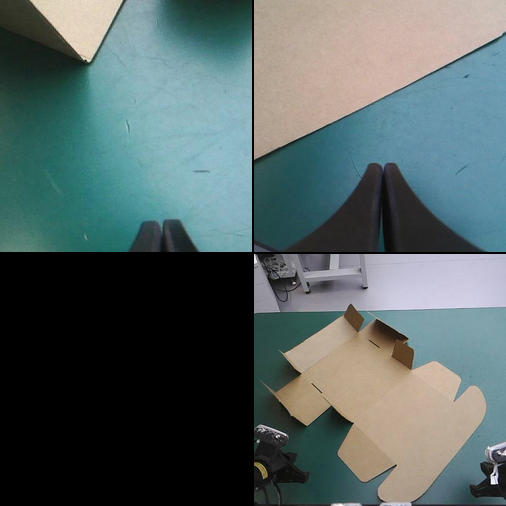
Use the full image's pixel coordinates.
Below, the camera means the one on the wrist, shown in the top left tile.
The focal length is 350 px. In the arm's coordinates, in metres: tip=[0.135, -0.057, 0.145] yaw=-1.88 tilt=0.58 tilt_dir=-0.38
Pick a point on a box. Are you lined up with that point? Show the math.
Box: pixel (53, 21)
Going straight down, the gripper lands at: (156, 240)
Gap right in the picture ≈ -0.046 m
Gap up in the picture ≈ 0.103 m
Picture right, in the arm's axes = (cos(yaw), sin(yaw)) = (cos(-1.88), sin(-1.88)) = (-0.304, -0.953)
Picture up, in the arm's axes = (-sin(yaw), cos(yaw)) = (0.953, -0.304)
Move = gap right * picture right + gap up * picture up = -0.046 * (-0.304, -0.953) + 0.103 * (0.953, -0.304) = (0.112, 0.013) m
Goal = tip + move = (0.135, -0.057) + (0.112, 0.013) = (0.247, -0.044) m
Length of the move = sqrt(0.112^2 + 0.013^2) = 0.113 m
Lined up (within 0.02 m)? 0.113 >= 0.02, so no
